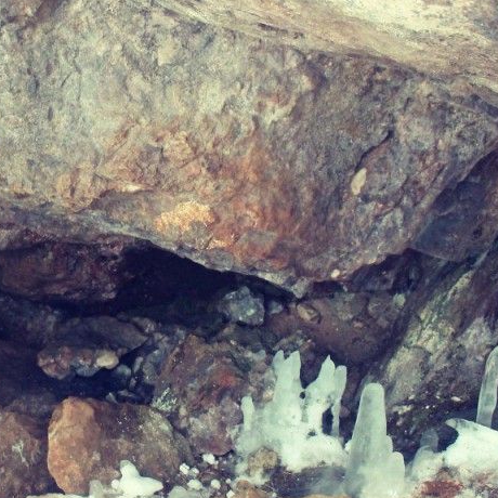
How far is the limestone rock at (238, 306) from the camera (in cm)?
617.6
